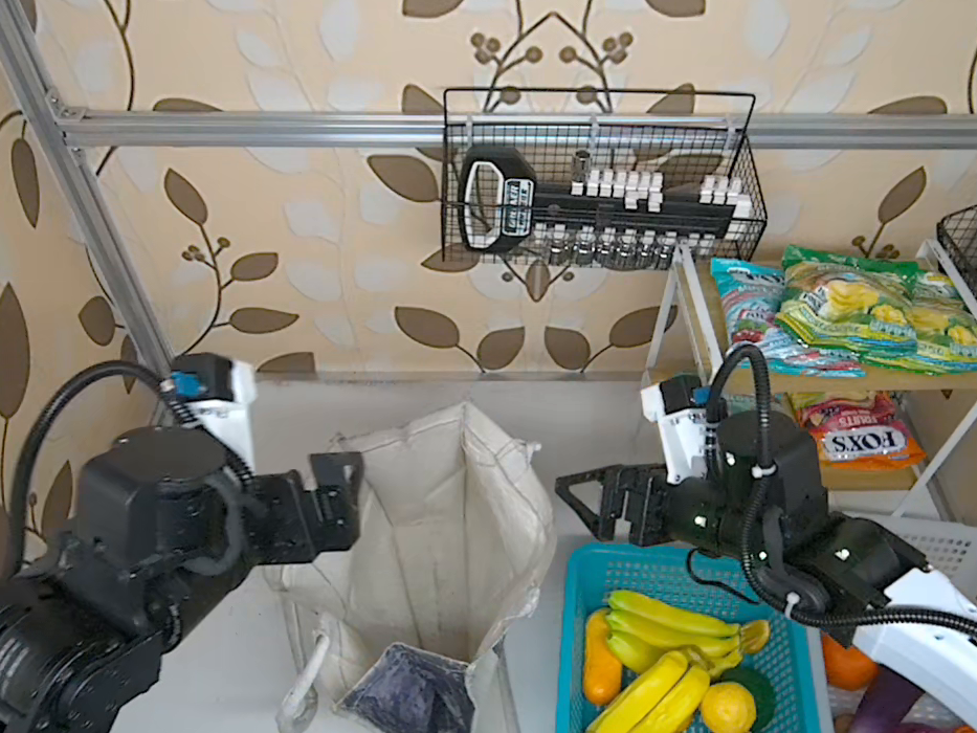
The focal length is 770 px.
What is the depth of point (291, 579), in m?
0.796
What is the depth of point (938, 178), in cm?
100.0
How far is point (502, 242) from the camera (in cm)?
89.2
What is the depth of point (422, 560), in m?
1.012
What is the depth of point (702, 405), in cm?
66.1
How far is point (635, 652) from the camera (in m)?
0.871
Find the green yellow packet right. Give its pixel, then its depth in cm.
(949, 336), 76.2 cm
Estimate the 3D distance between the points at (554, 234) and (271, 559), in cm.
52.6
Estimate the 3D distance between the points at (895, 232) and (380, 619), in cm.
85.3
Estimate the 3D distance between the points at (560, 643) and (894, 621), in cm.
40.2
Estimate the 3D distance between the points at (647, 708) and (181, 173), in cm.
87.1
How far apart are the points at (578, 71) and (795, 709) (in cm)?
75.1
